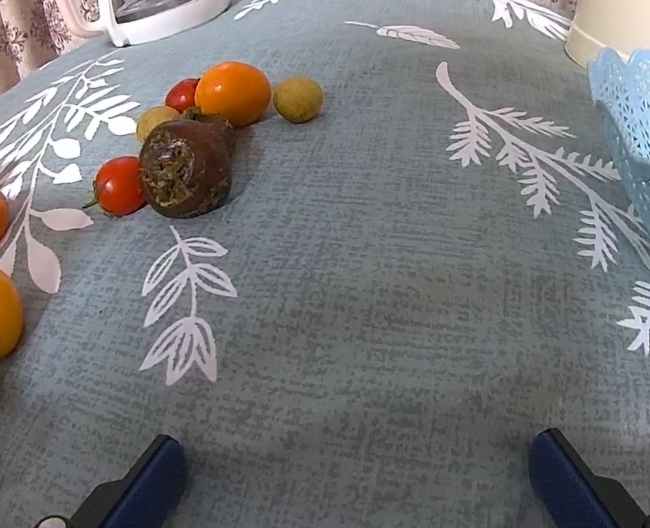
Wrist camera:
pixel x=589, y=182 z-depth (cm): 17.0
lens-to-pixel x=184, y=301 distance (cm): 14.2
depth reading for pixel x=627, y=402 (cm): 10.0
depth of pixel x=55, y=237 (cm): 17.8
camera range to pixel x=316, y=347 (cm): 12.4
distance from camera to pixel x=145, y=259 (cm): 15.8
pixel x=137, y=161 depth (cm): 17.8
